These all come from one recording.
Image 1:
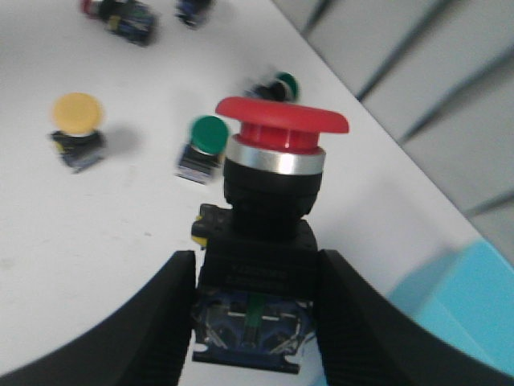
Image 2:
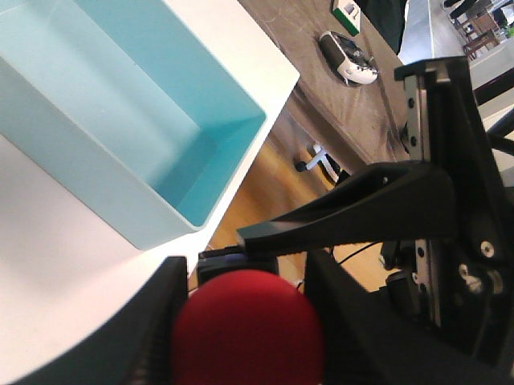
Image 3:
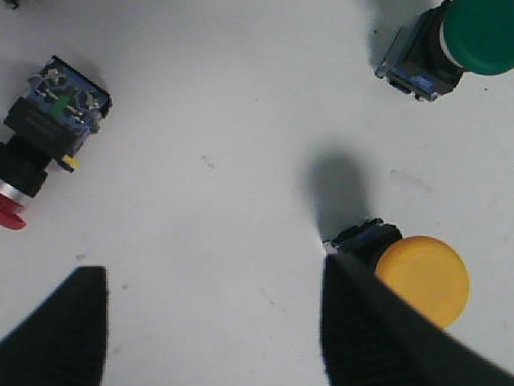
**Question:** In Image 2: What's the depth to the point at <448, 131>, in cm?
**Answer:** 15.8 centimeters or so.

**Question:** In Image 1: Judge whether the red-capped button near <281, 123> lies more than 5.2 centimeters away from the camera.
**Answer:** yes

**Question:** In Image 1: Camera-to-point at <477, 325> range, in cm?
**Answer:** I'd say 41.6 centimeters.

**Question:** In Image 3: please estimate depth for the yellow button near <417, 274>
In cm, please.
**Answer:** I'd say 24.0 centimeters.

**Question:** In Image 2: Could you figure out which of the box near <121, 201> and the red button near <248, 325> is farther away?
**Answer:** The box.

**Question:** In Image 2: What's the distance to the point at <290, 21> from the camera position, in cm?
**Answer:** The point at <290, 21> sits about 110.7 centimeters away.

